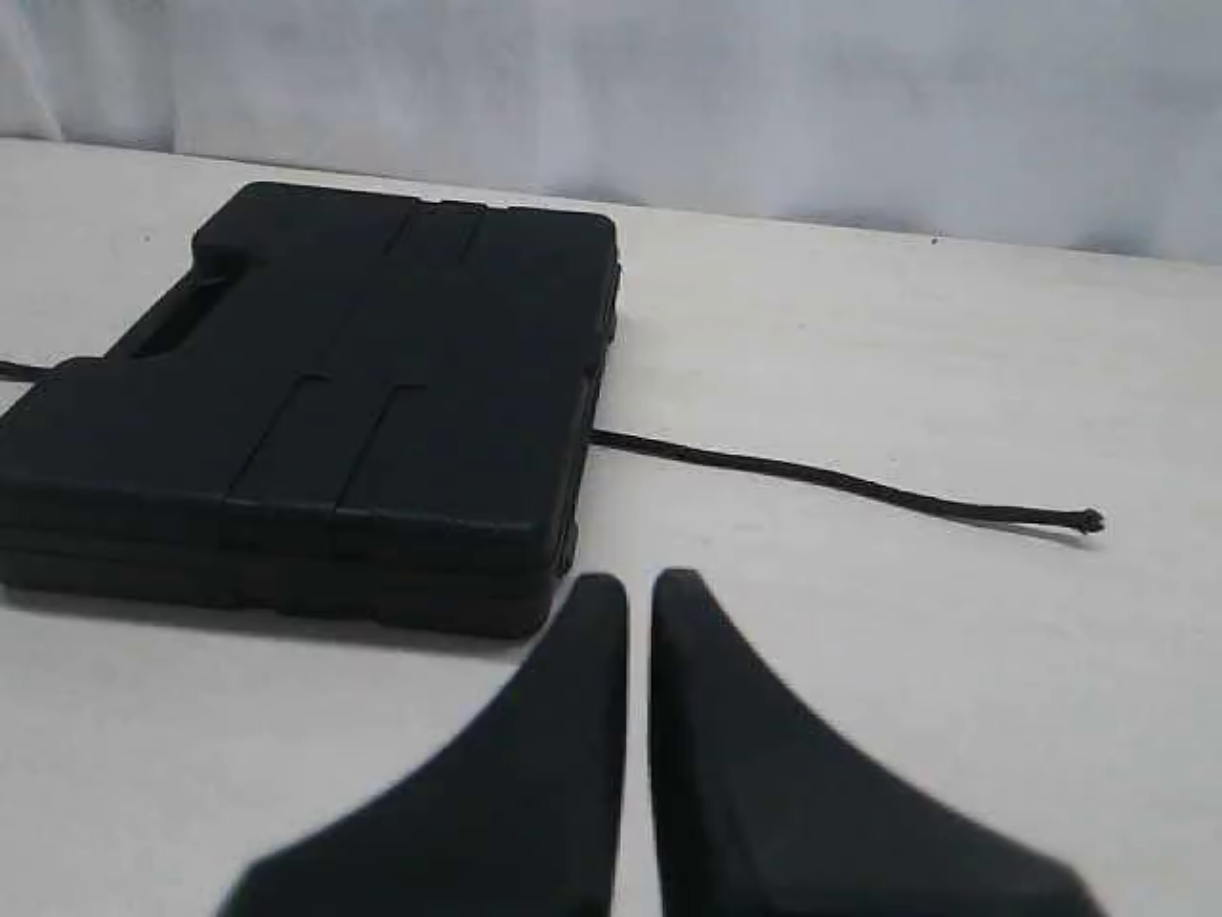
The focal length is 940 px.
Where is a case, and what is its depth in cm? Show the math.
Position in the image: (337, 428)
Edges: (51, 374), (589, 430)
Apparent size = √((589 − 51)² + (430 − 374)²) = 541 px
True size ≈ 21.0 cm
Depth = focal length × true size ÷ apparent size = 940 × 21.0 ÷ 541 = 36.5 cm
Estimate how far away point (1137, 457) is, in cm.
47.5
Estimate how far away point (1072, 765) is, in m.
0.319
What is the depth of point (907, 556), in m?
0.400
